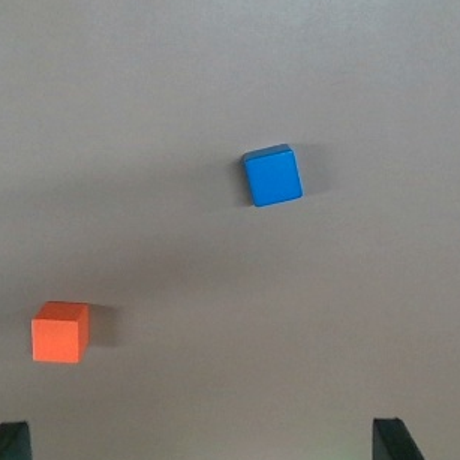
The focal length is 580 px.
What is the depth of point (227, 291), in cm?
66.0
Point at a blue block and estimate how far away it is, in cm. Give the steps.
Position in the image: (271, 167)
Endpoints: (266, 149), (279, 201)
Apparent span = sqrt((279 - 266)**2 + (201 - 149)**2) = 54 px
True span ~ 5.4 cm
Distance = focal length * true span / apparent span = 580 * 5.4 / 54 = 58.0 cm
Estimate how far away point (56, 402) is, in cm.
69.4
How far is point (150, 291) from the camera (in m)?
0.659
